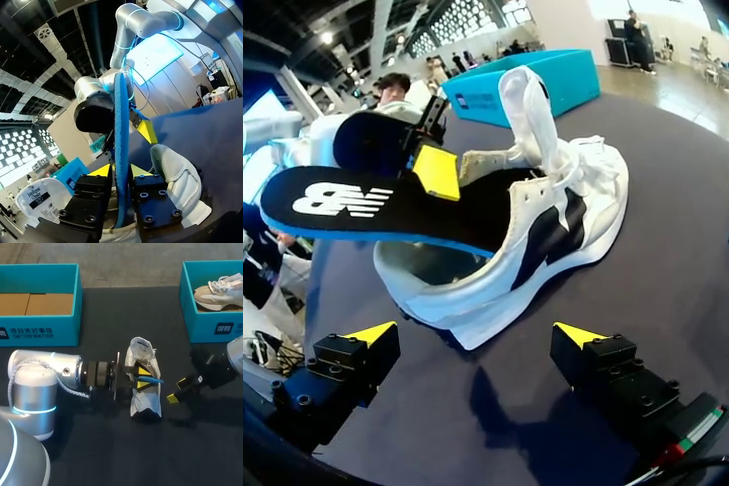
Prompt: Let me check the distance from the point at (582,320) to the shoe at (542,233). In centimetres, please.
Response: 9.0 centimeters

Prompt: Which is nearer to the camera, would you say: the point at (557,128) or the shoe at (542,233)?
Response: the shoe at (542,233)

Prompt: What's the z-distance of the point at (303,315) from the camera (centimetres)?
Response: 168.9 centimeters

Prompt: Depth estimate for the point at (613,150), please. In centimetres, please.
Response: 19.8 centimeters

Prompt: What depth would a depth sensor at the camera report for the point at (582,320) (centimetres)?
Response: 16.9 centimeters

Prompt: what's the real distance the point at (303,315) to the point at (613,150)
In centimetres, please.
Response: 287.3 centimeters

